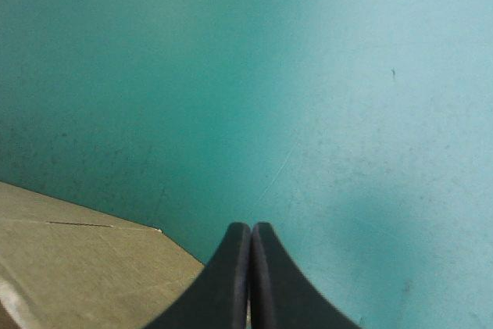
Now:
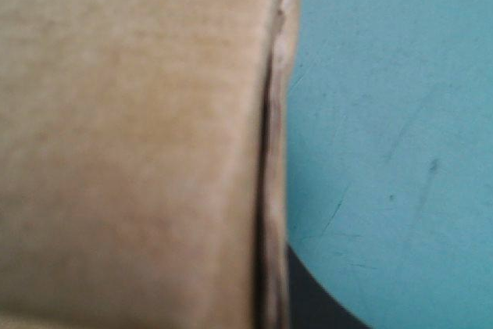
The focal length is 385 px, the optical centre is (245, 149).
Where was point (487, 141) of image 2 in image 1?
[465, 262]
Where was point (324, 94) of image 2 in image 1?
[288, 206]
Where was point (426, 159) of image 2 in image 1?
[395, 278]
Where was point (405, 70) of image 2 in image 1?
[368, 182]
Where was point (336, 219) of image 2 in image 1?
out of view
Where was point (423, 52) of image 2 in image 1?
[386, 164]
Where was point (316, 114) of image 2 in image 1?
[280, 225]
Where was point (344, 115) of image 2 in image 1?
[308, 227]
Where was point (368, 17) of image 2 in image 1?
[328, 130]
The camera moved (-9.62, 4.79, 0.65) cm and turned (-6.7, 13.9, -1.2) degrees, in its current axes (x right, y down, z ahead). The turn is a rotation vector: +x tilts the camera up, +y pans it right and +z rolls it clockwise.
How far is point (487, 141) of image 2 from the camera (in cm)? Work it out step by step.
Same point in image 1: (465, 262)
Lens distortion: small
With the camera's turn undone = (465, 262) rotated by (6.7, -13.9, 1.2) degrees = (349, 209)
Parallax in x = 349 - 487 = -138 px
Pixels from centre = 349 - 245 = 104 px
Depth = (focal length * move right - pixels from centre * move ahead) / parallax = (385 * (-9.62) - 104 * 0.65) / (-138) = (-3703.7 - 67.6) / (-138) = -3771.3 / (-138) = 27.3 cm
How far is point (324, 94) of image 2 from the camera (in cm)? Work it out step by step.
Same point in image 1: (288, 206)
Lens distortion: small
With the camera's turn undone = (288, 206) rotated by (6.7, -13.9, 1.2) degrees = (193, 160)
Parallax in x = 193 - 324 = -131 px
Pixels from centre = 193 - 245 = -52 px
Depth = (focal length * move right - pixels from centre * move ahead) / parallax = (385 * (-9.62) - (-52) * 0.65) / (-131) = (-3703.7 - (-33.8)) / (-131) = -3669.9 / (-131) = 28.0 cm
